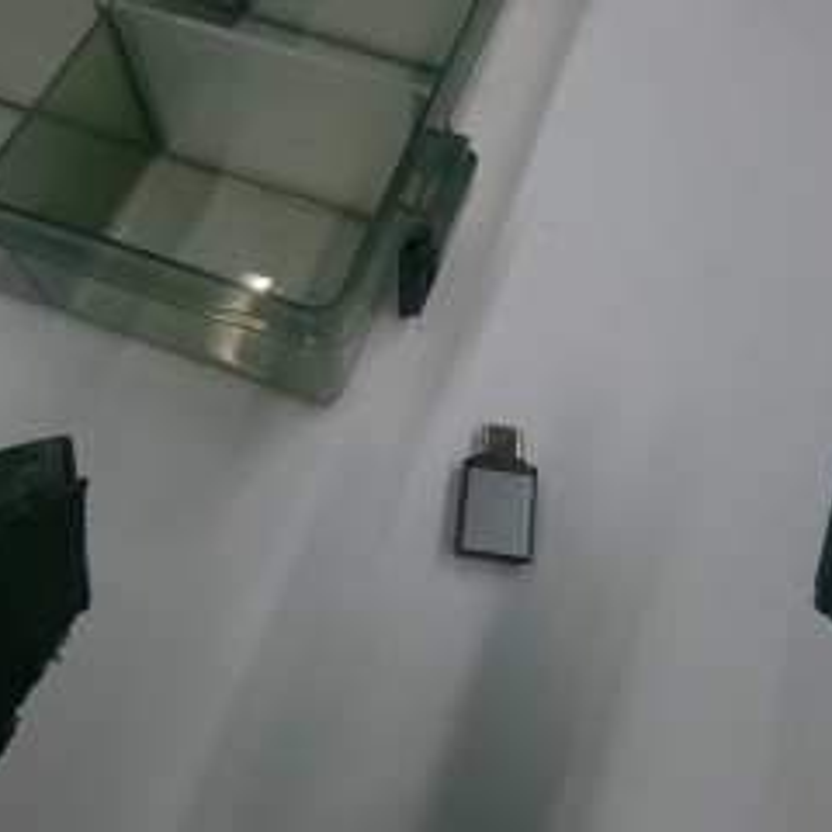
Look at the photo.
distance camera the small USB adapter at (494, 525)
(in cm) Roughly 14.4 cm.
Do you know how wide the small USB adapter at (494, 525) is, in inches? Approximately 0.6 in.
